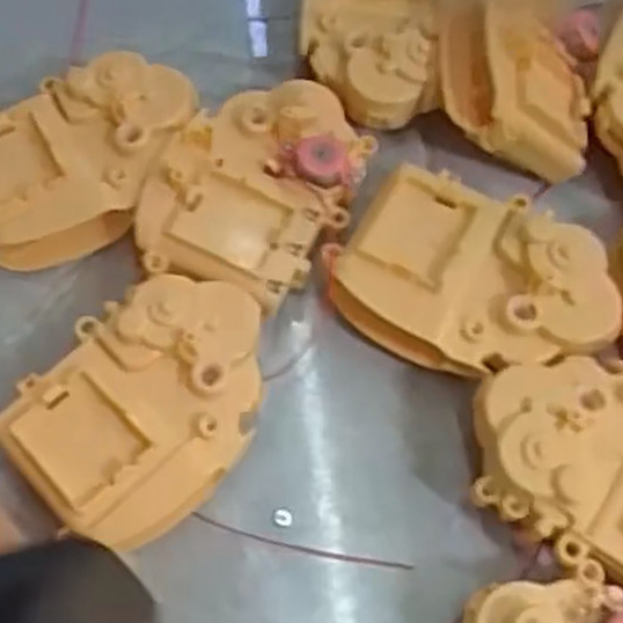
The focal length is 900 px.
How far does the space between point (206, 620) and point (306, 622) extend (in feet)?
0.111

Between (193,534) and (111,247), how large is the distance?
0.389ft

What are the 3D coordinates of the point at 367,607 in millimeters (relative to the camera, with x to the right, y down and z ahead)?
(19, 102, 316)

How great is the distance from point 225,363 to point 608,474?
0.134 meters

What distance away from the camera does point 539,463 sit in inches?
11.88

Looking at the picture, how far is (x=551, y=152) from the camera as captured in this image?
36.9cm

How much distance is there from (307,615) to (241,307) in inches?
4.28

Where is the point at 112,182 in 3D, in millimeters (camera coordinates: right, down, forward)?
(-77, -50, 345)

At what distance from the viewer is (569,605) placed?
293mm

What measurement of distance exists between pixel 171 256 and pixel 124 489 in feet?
0.299

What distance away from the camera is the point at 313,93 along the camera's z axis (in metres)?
0.365

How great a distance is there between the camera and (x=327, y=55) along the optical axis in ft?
1.283

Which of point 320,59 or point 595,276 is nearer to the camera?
point 595,276

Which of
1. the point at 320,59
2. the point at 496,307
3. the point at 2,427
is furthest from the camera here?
the point at 320,59

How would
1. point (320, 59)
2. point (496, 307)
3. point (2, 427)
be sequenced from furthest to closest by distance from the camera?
point (320, 59) > point (496, 307) > point (2, 427)

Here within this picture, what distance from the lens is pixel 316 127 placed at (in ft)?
1.184

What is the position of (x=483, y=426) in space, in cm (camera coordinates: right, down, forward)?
(5.9, 4.0, 31.8)

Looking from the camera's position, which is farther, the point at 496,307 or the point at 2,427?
the point at 496,307

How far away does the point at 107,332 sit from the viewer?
0.317m

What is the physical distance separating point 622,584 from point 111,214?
0.728 feet

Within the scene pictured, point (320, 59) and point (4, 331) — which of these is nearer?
point (4, 331)

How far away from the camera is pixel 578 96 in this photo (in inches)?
15.13

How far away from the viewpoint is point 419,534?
1.076ft
